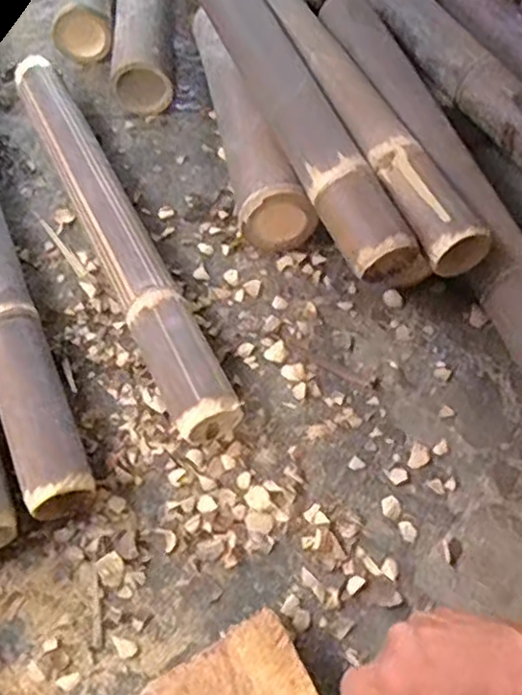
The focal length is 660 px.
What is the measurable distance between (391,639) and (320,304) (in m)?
0.354

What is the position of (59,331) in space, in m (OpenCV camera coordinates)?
(-0.200, -0.016, 0.641)

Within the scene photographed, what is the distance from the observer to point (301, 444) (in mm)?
593

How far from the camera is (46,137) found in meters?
0.715

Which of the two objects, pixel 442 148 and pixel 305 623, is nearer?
pixel 305 623

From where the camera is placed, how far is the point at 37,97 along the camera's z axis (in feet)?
2.405

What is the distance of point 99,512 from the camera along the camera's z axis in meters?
0.552

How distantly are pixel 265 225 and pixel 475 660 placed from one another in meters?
0.428

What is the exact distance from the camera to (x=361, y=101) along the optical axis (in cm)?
65.7

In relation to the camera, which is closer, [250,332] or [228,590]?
[228,590]

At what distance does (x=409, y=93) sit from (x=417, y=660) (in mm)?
540

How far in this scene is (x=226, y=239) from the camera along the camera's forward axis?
27.84 inches

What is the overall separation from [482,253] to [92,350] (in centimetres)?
37.0

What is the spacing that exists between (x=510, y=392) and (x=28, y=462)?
0.435 metres

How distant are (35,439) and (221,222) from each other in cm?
31.7

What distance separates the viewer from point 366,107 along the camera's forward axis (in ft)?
2.143

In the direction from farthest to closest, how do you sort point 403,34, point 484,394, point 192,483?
point 403,34 → point 484,394 → point 192,483

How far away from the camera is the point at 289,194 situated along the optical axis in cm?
64.1

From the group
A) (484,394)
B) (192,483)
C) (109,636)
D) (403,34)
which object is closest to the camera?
(109,636)

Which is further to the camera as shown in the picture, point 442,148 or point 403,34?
point 403,34

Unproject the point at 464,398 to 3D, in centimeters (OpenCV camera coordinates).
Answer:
(19.0, 4.7, 61.9)

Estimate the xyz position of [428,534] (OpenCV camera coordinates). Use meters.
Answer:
(0.138, 0.154, 0.553)

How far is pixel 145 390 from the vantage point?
23.95 inches
